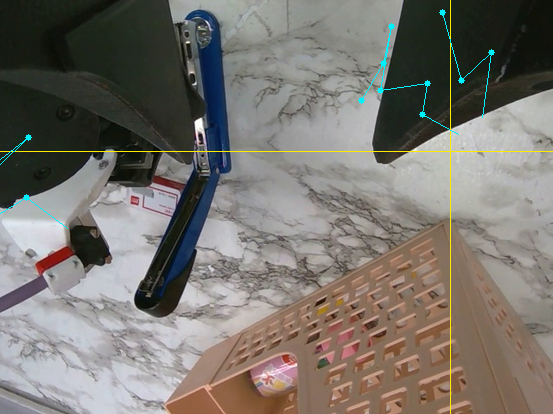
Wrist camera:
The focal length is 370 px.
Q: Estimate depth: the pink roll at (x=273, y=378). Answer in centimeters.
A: 37.2 cm
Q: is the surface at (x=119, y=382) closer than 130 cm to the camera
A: Yep
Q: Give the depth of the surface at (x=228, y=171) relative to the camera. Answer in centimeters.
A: 37.4 cm
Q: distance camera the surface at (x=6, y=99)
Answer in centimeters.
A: 11.4 cm
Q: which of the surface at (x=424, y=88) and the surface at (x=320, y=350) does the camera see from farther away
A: The surface at (x=320, y=350)
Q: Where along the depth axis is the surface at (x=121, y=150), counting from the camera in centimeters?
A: 21.9 cm
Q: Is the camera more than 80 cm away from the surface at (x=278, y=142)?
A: Nope
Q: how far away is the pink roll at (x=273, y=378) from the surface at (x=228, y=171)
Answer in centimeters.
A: 21.1 cm
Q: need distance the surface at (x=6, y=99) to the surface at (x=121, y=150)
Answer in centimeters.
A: 10.5 cm
